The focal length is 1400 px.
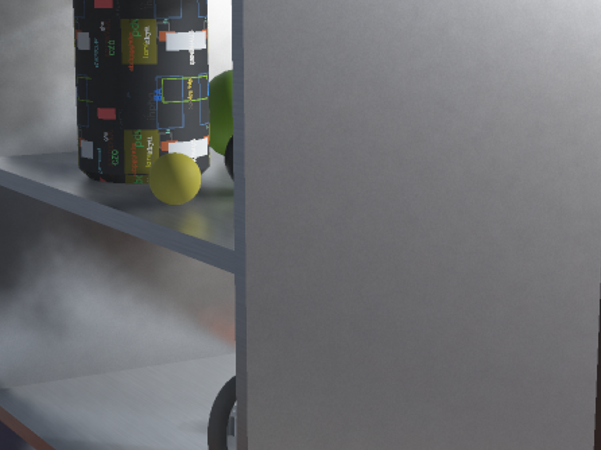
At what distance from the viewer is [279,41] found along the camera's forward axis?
592mm

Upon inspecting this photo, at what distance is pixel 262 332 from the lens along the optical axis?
609 mm

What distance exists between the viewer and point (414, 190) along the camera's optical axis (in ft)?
2.097

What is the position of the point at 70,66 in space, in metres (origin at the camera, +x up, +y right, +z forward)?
(0.107, -0.155, 0.953)

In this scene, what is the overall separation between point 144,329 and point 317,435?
15.62 inches

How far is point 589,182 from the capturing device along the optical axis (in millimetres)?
692

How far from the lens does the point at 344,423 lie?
2.096 ft

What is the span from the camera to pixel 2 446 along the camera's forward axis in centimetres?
96.7

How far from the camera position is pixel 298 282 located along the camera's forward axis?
0.615 meters

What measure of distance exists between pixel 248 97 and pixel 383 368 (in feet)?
0.476

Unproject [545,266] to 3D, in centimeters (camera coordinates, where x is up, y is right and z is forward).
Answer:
(-2.0, 12.0, 68.6)

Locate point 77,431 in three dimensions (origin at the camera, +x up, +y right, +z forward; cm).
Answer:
(-12.9, -13.9, 86.9)

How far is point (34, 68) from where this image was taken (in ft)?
3.083

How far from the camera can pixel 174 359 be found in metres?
1.026
